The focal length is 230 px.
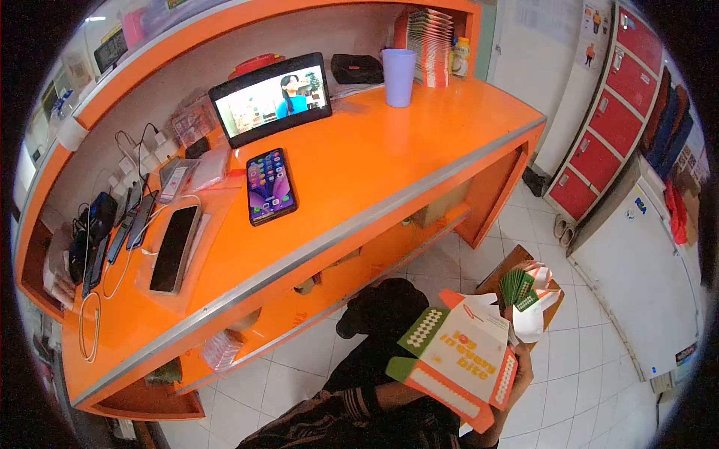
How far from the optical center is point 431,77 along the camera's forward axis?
22.16 inches

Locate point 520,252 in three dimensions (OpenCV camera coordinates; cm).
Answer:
(57.7, 6.9, 70.6)

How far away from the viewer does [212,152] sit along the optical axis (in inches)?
17.12

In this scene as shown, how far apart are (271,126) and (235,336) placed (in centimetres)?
86.6

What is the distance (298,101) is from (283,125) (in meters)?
0.07

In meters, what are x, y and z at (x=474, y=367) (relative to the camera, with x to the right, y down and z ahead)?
(0.137, 0.166, 0.226)

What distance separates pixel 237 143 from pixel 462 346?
0.59 meters

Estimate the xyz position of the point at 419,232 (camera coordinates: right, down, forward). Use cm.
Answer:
(27.1, -0.6, 111.1)

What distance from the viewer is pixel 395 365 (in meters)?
0.23

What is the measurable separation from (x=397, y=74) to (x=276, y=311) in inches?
37.55

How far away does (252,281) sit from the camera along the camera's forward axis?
10.69 inches

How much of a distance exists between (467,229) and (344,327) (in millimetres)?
812

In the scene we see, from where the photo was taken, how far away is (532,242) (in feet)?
3.83

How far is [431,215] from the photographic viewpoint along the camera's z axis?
3.533 feet

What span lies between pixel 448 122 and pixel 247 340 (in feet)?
4.13

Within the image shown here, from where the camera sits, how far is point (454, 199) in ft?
3.45

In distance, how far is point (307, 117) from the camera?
465 mm

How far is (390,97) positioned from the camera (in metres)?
0.47
